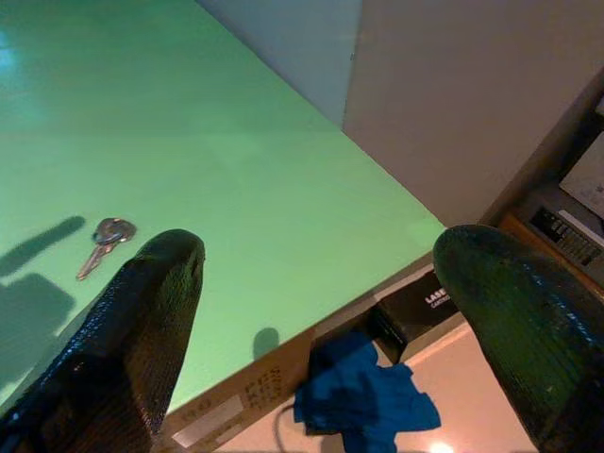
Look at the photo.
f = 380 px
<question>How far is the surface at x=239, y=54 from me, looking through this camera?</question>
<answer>~0.454 m</answer>
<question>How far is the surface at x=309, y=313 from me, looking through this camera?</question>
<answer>~0.241 m</answer>
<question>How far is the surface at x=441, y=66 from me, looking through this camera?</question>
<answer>~0.367 m</answer>
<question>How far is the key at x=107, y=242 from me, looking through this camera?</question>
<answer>~0.265 m</answer>
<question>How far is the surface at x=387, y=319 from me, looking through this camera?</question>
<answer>~0.735 m</answer>
